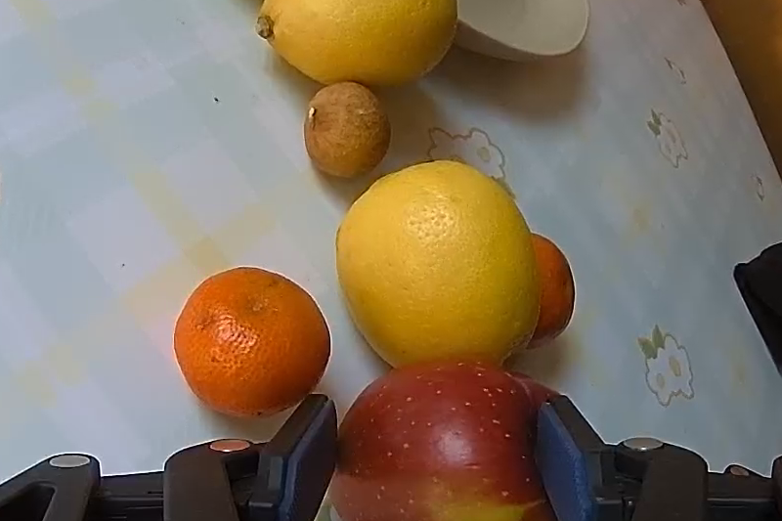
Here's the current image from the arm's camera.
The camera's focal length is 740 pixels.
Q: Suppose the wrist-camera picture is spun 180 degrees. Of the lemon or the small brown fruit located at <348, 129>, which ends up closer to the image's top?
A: the small brown fruit
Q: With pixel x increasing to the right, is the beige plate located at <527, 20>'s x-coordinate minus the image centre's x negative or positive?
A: positive
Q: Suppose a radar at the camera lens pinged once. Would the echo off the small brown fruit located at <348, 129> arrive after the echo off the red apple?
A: yes
